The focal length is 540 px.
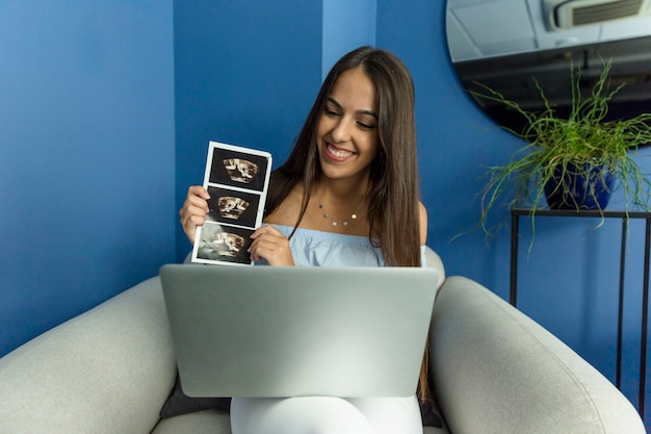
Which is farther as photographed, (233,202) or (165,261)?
(165,261)

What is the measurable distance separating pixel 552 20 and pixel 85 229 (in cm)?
150

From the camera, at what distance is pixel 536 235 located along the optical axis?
5.82 feet

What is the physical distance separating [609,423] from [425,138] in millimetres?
1260

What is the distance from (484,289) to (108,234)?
3.21 ft

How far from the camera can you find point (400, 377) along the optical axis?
29.1 inches

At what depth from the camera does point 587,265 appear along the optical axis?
1.74m

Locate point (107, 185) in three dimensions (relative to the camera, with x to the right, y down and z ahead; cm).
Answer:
(-57, -8, 140)

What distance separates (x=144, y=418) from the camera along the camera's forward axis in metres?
1.03

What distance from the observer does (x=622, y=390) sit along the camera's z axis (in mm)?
1738

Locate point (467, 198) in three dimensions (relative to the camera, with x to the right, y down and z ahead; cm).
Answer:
(49, -6, 183)

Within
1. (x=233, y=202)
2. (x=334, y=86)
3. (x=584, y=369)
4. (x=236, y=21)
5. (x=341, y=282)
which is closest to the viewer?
(x=341, y=282)

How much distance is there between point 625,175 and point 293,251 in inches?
35.5

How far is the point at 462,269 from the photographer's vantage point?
1872mm

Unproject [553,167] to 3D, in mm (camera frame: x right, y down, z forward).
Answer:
(613, -134, 1441)

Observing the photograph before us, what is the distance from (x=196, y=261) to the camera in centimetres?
99

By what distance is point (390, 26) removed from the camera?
1.91m

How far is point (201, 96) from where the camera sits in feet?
5.59

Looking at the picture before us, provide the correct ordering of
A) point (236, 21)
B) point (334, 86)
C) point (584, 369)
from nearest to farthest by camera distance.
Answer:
point (584, 369)
point (334, 86)
point (236, 21)

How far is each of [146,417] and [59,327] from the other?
9.4 inches

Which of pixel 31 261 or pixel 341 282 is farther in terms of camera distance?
pixel 31 261

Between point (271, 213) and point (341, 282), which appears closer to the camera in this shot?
point (341, 282)

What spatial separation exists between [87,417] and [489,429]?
65 centimetres
